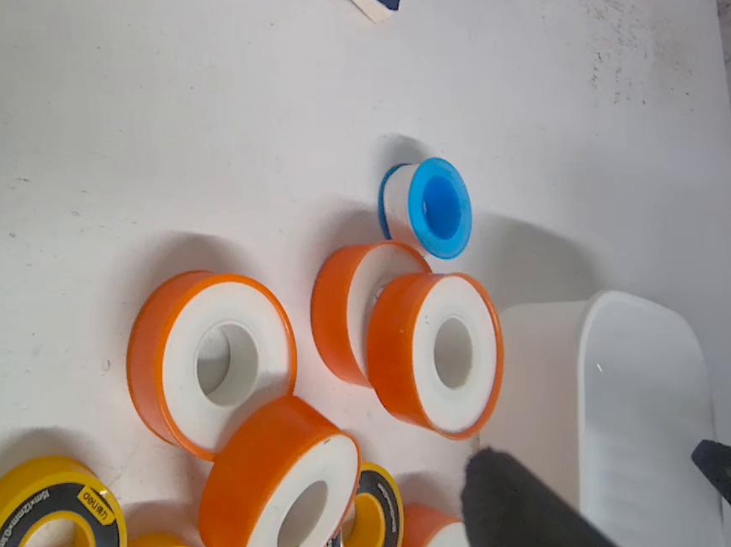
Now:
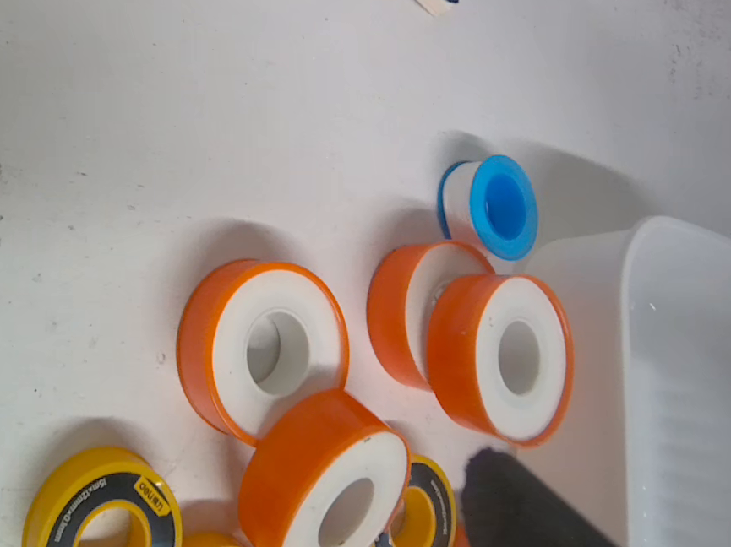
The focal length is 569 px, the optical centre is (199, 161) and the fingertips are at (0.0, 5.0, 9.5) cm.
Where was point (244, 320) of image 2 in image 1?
[195, 332]
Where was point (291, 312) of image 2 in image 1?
[241, 324]
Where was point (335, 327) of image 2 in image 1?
[284, 335]
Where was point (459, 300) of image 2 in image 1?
[397, 299]
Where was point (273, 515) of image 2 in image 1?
[235, 520]
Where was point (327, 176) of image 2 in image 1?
[273, 181]
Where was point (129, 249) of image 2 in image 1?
[74, 256]
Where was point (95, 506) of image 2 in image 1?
[38, 519]
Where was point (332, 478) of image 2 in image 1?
[292, 482]
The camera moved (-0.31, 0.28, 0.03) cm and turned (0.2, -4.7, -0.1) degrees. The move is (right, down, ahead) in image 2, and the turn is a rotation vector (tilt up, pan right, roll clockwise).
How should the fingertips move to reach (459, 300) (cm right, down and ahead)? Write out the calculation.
In image 1: (397, 299)
Lens distortion: small
With the camera's turn undone = (397, 299) rotated by (-0.2, 4.7, 0.1) degrees = (451, 306)
Shift in x = 451 - 459 = -8 px, too small to triangulate
Depth by eye: about 26.4 cm
Right of the camera: about 12.1 cm
Down from the camera: about 6.1 cm
Offset = (right, down, depth) - fingertips = (12.1, 6.1, 26.4) - (0.0, 5.0, 9.5) = (12.1, 1.1, 16.9) cm
Between the fingers? no
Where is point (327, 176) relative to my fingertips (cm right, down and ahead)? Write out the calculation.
In image 1: (273, 181)
Lens distortion: small
With the camera's turn undone = (273, 181) rotated by (-0.2, 4.7, 0.1) degrees = (321, 183)
Shift in y = 183 - 176 = 7 px, too small to triangulate
Depth by eye: about 28.8 cm
Right of the camera = (x - centre x) * depth / focal length = (327 - 199) * 28.8 / 569 = 6.5 cm
Down from the camera = (y - centre y) * depth / focal length = (176 - 161) * 28.8 / 569 = 0.8 cm
Offset = (right, down, depth) - fingertips = (6.5, 0.8, 28.8) - (0.0, 5.0, 9.5) = (6.5, -4.2, 19.3) cm
Between the fingers? no
